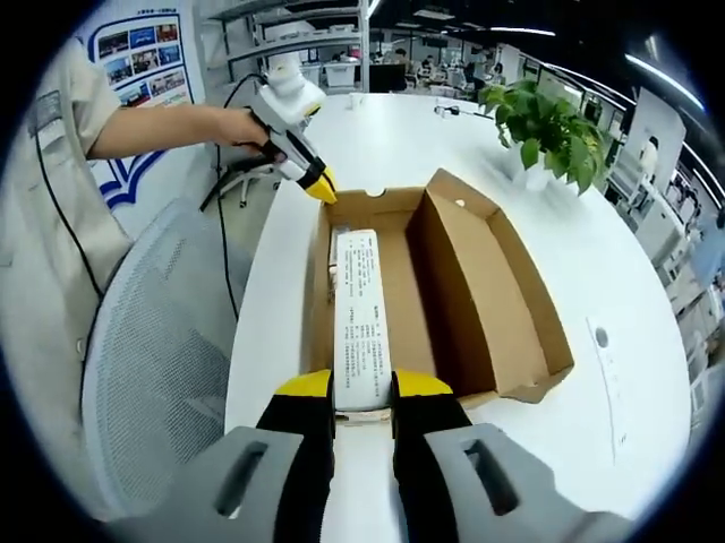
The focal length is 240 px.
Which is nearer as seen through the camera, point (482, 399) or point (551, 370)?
point (482, 399)

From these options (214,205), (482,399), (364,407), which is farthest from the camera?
(214,205)

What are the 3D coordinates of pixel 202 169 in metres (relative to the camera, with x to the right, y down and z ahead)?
(-1.385, -0.847, 1.582)

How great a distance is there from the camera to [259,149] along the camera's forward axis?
0.259 metres

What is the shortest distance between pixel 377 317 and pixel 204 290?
11.22 inches

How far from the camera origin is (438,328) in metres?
0.283

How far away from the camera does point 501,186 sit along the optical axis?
1.693ft

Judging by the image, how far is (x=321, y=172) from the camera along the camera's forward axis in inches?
12.00

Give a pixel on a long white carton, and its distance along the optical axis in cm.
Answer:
[360,328], 12.0 cm

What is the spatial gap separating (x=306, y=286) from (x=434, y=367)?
0.675ft

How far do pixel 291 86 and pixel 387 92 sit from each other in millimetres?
2685

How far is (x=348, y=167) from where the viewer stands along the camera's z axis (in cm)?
55.6

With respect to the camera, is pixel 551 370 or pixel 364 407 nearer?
pixel 364 407

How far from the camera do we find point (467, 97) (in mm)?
3654

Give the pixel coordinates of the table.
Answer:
(612, 294)

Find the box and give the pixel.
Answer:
(453,294)

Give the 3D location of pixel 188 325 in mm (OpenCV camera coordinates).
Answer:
(-235, 78, 252)

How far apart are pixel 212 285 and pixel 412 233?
0.322 meters

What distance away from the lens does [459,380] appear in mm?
223

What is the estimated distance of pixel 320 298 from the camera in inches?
9.76
